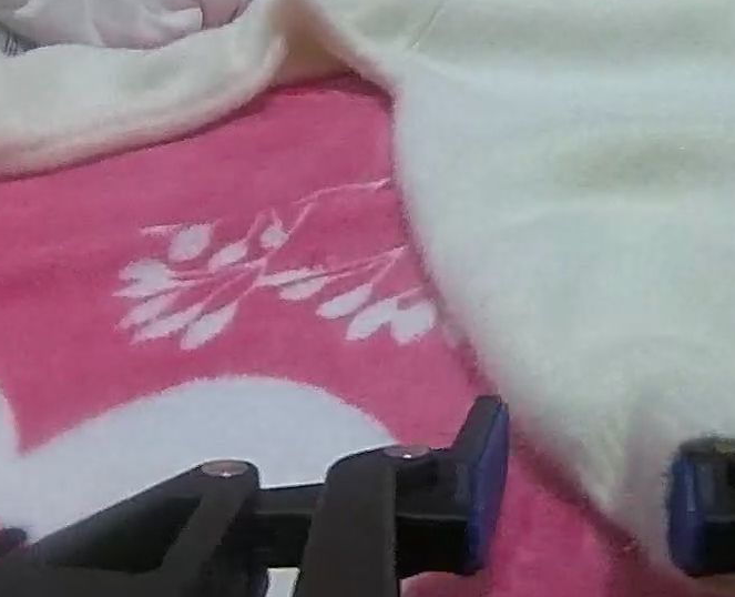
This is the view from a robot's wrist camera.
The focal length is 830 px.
The spot at column 698, row 148 lies at roughly 28.4 cm from the camera.
The spot at column 291, row 273 has a depth from the camera of 25.4 cm.
Of the spot at column 81, row 352 and the spot at column 354, row 442, the more remote from the camera is the spot at column 81, row 352.
The distance from the camera to the spot at column 376, row 310 comes out to 23.2 cm.
The distance from the camera to the spot at column 488, row 147 is 29.8 cm.
Straight-line distance, the spot at column 354, row 442 to the spot at column 81, row 352: 8.6 cm.
